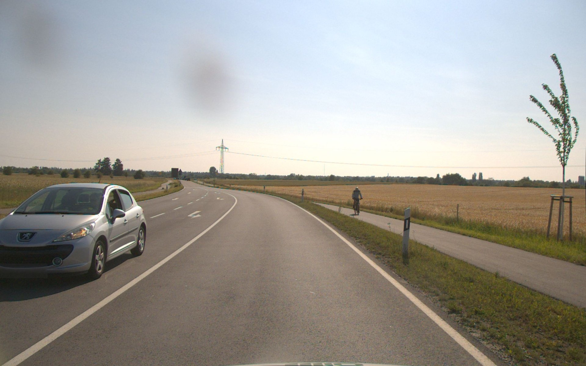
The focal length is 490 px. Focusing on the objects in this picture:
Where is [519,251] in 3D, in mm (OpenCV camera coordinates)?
(6454, 1986, 14324)

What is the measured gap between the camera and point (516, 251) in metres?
14.3

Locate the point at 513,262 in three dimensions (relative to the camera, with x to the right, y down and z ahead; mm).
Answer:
(5186, 1885, 11851)

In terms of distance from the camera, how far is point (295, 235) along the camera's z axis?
14.3 metres

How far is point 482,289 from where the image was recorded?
281 inches

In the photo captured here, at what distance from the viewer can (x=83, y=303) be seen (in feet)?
20.5

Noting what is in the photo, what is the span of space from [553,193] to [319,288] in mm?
13881

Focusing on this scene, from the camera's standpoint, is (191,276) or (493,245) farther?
(493,245)

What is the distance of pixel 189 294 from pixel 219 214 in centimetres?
1618

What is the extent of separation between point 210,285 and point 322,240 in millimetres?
6079

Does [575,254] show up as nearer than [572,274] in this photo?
No

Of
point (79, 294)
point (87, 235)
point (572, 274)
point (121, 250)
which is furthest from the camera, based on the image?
point (572, 274)

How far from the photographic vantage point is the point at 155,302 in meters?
6.38

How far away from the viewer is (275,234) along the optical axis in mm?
14714

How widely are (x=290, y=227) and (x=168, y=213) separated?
9010 millimetres

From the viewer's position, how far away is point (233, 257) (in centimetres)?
1012

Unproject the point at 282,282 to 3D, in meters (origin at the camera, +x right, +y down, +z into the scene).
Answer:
(-0.23, 1.51, 7.62)

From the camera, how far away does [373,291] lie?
7104 mm

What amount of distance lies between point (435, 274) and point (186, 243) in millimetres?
6570

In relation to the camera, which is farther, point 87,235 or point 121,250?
point 121,250

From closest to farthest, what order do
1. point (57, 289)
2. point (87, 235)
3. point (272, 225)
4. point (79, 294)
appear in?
point (79, 294) → point (57, 289) → point (87, 235) → point (272, 225)

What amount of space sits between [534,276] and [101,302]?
8121mm

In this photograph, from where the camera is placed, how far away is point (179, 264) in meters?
9.38
